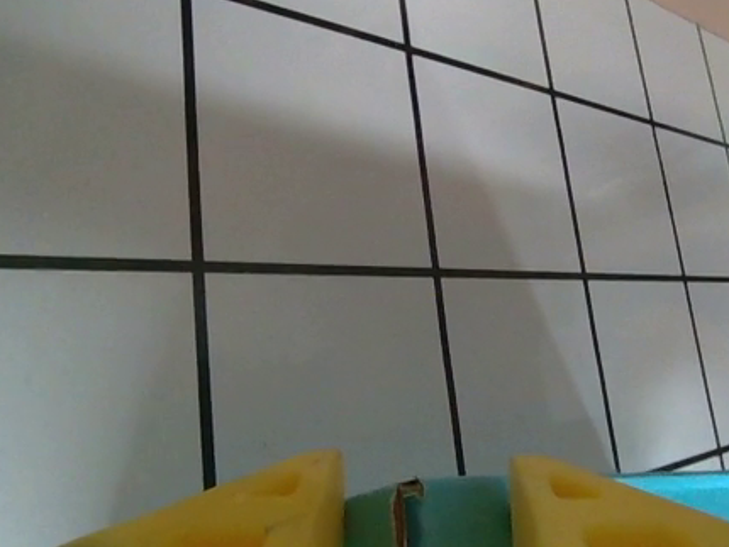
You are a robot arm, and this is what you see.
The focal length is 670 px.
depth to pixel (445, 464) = 25.4 cm.
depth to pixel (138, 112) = 21.2 cm.
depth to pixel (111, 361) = 19.3 cm.
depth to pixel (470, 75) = 31.0 cm.
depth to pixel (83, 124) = 20.2 cm.
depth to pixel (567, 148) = 34.5 cm.
